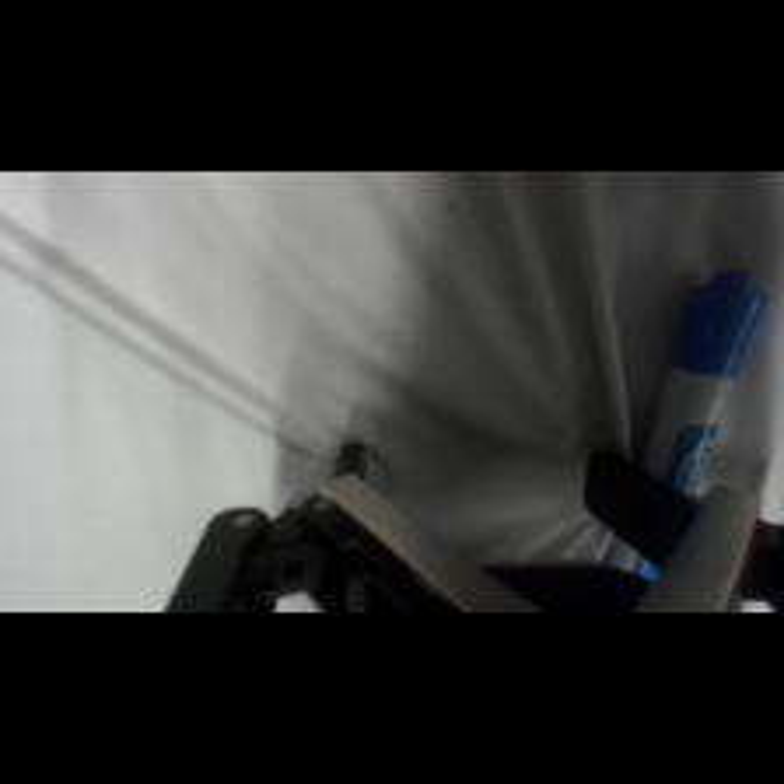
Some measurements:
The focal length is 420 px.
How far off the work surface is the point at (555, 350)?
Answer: 0.0 cm
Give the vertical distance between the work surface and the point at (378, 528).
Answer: 5.2 cm
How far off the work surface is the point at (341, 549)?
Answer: 5.1 cm
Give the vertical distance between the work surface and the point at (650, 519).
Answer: 2.9 cm
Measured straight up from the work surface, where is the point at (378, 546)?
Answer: 5.5 cm
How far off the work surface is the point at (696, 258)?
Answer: 0.0 cm
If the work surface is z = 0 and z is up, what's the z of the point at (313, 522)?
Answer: 4.5 cm
